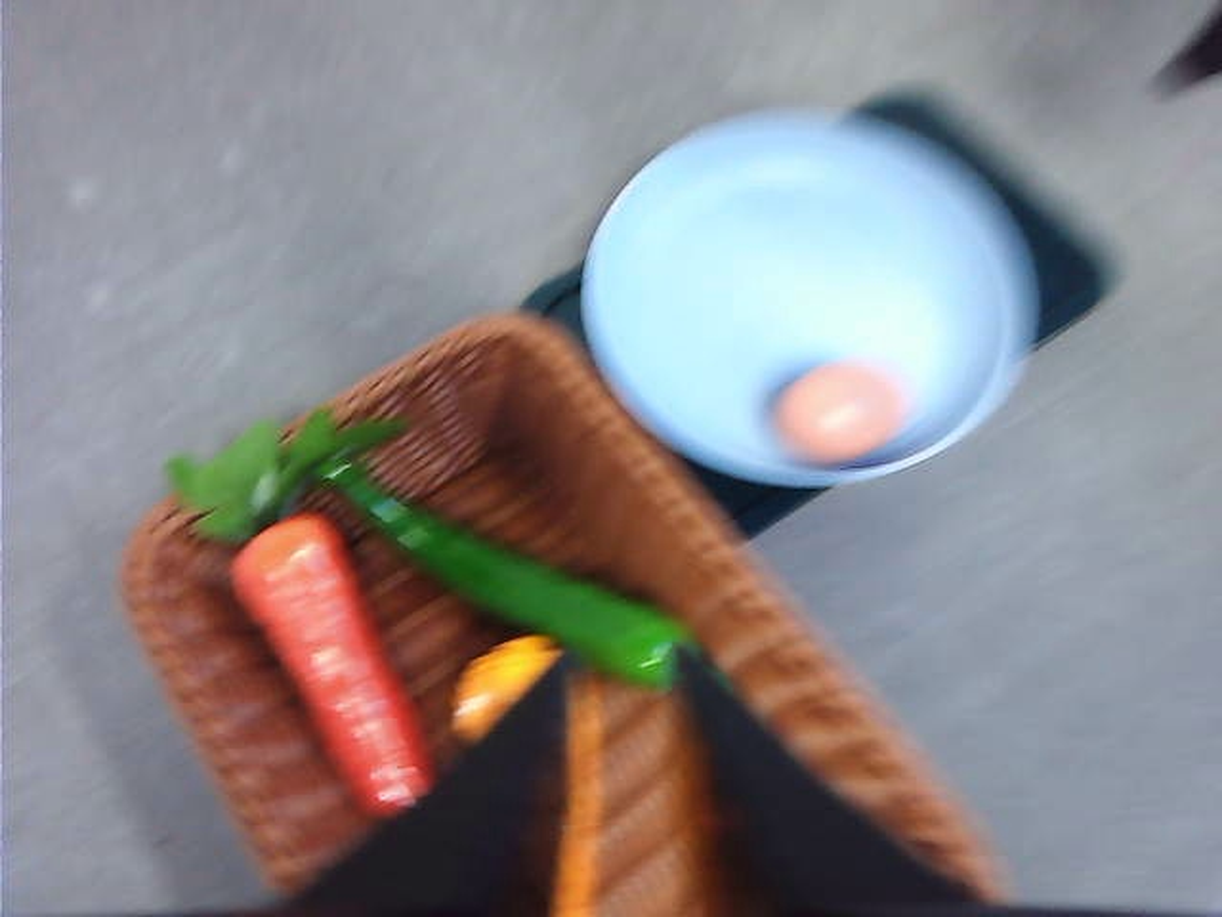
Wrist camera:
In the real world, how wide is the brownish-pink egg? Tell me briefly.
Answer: Something like 0.054 m.
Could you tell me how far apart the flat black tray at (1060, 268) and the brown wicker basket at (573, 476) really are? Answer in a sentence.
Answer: It comes to 0.280 m.
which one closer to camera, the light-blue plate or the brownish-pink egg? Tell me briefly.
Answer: Should be the brownish-pink egg.
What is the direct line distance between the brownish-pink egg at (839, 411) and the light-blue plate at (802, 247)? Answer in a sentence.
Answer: It comes to 0.120 m.
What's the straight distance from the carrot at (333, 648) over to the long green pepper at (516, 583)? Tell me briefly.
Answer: Looks like 0.072 m.
